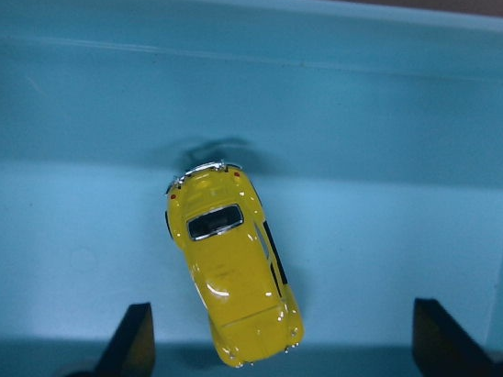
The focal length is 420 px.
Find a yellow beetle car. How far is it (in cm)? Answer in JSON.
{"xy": [215, 216], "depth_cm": 19.3}
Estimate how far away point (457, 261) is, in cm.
24.4
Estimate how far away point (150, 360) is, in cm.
14.2
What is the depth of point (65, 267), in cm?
22.6
